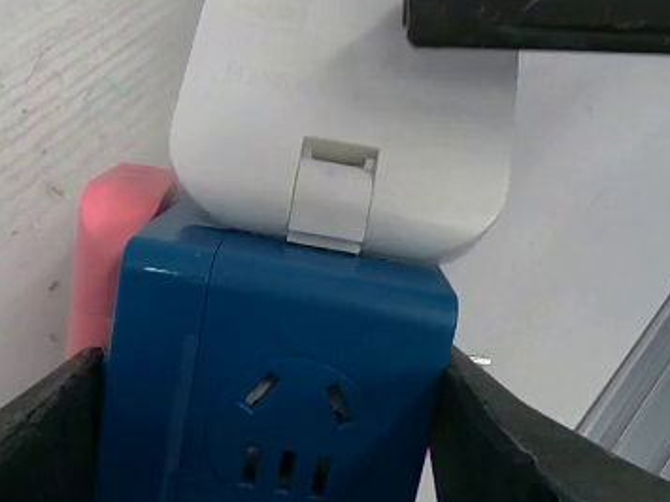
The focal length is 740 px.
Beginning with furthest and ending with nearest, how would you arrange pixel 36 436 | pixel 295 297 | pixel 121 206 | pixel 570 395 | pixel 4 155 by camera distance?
pixel 570 395 > pixel 4 155 > pixel 121 206 > pixel 295 297 > pixel 36 436

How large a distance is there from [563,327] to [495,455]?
24.2cm

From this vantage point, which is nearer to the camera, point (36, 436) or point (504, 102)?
point (36, 436)

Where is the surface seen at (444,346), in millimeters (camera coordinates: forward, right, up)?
(126, 19, -16)

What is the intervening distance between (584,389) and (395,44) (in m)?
0.237

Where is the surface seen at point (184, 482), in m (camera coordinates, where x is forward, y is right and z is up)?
(0.130, -0.027, -0.041)

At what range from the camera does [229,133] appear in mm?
135

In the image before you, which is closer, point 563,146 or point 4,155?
point 4,155

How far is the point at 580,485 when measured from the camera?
80 millimetres

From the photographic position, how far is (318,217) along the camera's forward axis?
13.7 centimetres

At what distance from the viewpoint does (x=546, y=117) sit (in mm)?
333

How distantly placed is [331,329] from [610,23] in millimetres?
66

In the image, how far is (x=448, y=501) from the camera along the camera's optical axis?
127 mm

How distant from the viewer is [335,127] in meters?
0.135

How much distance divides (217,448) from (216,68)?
6.8cm

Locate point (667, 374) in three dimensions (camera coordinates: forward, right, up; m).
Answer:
(0.353, 0.157, -0.058)

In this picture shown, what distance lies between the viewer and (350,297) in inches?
4.94

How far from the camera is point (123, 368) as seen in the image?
12.7 centimetres

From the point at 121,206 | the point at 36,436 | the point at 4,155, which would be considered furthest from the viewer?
the point at 4,155

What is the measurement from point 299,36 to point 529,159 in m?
0.210

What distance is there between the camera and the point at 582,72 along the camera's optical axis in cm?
34.7

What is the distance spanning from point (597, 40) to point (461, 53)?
0.093ft

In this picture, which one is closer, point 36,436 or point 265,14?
point 36,436
